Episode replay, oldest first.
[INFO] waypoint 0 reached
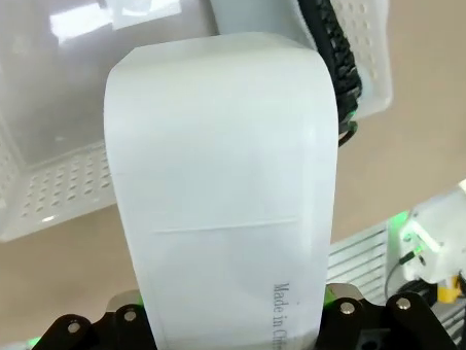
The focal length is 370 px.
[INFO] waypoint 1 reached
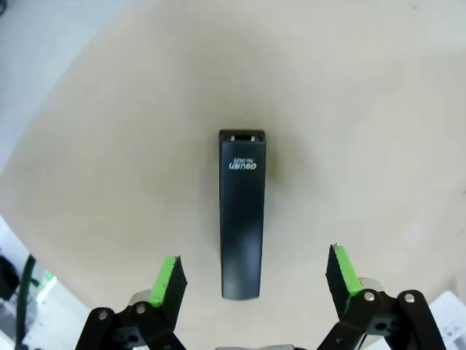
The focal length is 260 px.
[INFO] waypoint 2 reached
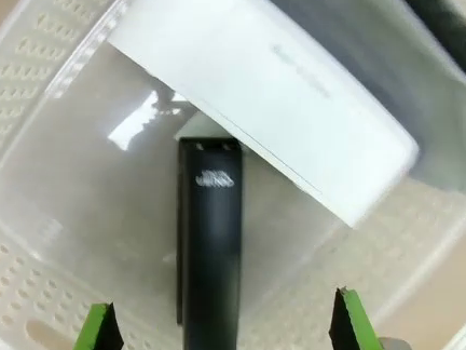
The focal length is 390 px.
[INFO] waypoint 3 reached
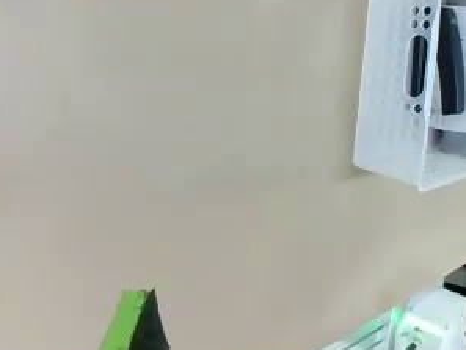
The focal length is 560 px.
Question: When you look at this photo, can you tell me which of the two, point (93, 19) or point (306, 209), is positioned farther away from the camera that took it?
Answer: point (306, 209)

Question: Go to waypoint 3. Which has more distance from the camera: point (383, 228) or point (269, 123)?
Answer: point (383, 228)

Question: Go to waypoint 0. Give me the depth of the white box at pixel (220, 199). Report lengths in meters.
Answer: 0.076 m

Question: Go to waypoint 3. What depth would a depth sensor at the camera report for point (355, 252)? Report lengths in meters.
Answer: 0.553 m

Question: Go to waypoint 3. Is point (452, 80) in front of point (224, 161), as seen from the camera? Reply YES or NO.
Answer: NO

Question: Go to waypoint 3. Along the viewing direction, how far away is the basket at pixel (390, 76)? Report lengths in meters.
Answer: 0.475 m

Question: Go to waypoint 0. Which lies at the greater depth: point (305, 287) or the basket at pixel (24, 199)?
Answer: the basket at pixel (24, 199)

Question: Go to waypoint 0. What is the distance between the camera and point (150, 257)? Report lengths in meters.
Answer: 0.082 m

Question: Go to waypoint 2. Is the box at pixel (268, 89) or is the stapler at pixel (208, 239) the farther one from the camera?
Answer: the stapler

